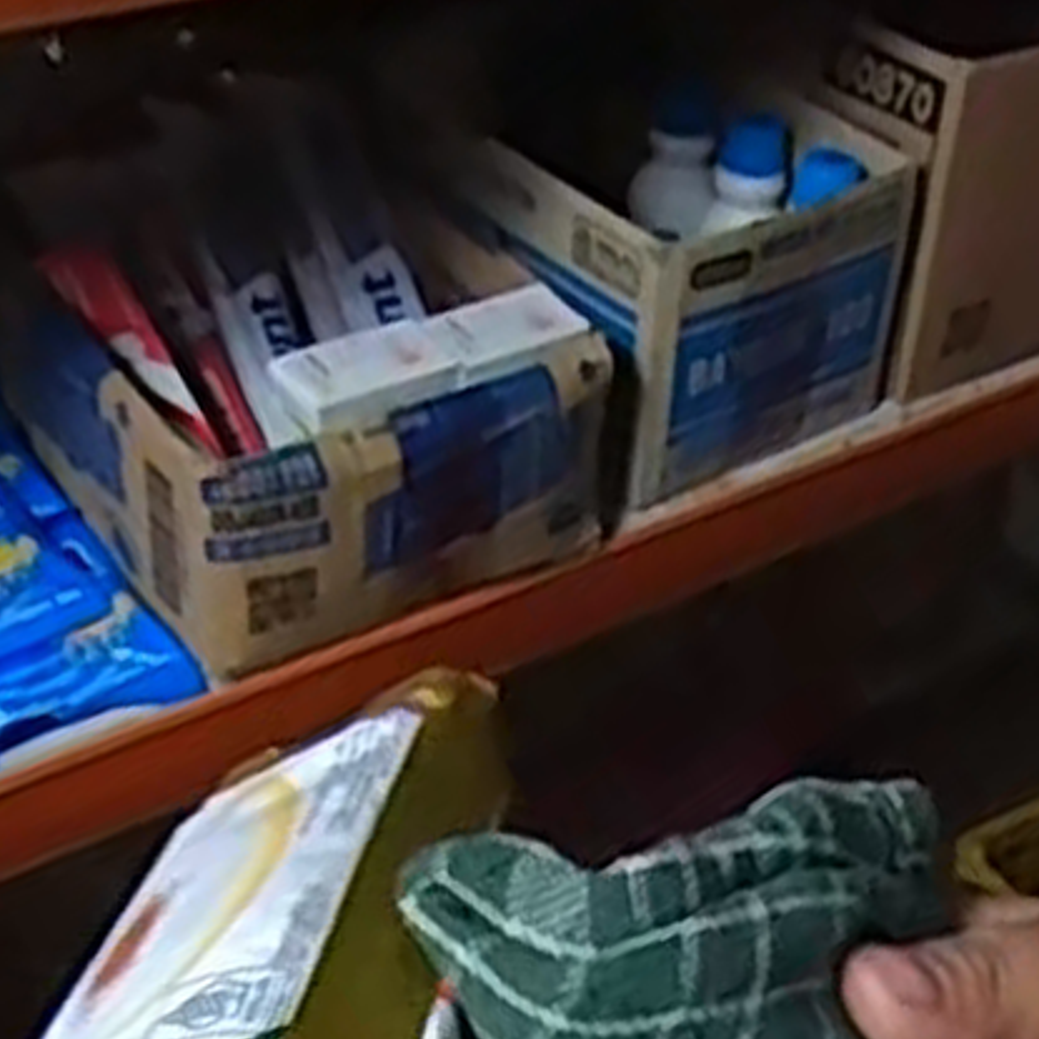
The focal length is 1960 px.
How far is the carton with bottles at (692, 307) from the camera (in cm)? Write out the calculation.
Endpoints: (578, 311), (918, 166)
Actual size ≈ 16.1 cm
Size in the image = √((918 - 578)² + (311 - 166)²) = 370 px
Distance from the camera = focal length · actual size / size in the image = 1960 · 16.1 / 370 = 85.3 cm
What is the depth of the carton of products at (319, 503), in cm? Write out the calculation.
Endpoints: (5, 392), (597, 444)
Actual size ≈ 23.4 cm
Size in the image = √((597 - 5)² + (444 - 392)²) = 594 px
Distance from the camera = focal length · actual size / size in the image = 1960 · 23.4 / 594 = 77.2 cm
